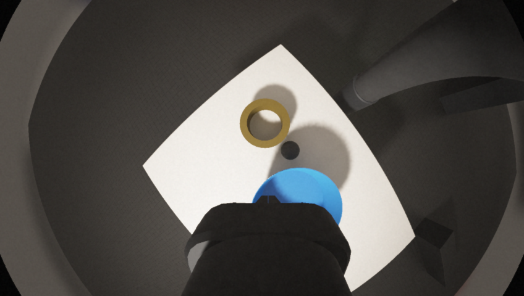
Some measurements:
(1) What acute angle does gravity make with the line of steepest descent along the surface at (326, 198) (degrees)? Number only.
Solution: 12
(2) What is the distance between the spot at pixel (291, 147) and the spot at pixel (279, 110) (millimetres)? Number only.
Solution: 84
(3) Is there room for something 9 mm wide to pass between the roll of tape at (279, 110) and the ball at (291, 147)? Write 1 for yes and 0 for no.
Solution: 0
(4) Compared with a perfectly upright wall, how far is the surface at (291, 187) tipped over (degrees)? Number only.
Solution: 90
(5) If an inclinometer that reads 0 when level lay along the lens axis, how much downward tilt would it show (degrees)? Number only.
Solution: 87
